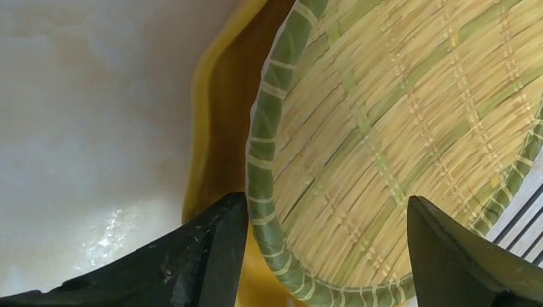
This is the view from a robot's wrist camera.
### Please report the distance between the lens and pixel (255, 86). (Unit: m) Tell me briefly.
The range from the camera to pixel (255, 86) is 0.128 metres.

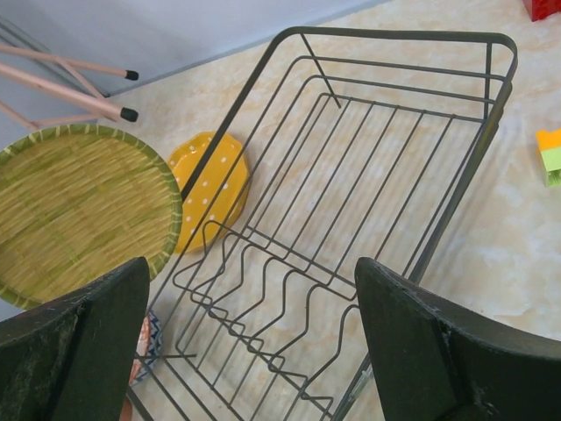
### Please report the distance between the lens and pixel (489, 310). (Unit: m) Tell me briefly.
The range from the camera to pixel (489, 310) is 0.320 metres.

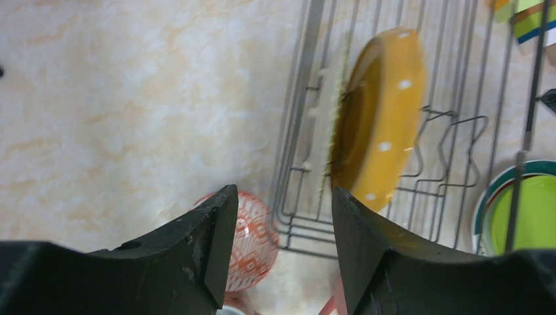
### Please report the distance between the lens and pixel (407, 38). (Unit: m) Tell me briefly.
The range from the camera to pixel (407, 38) is 0.225 metres.

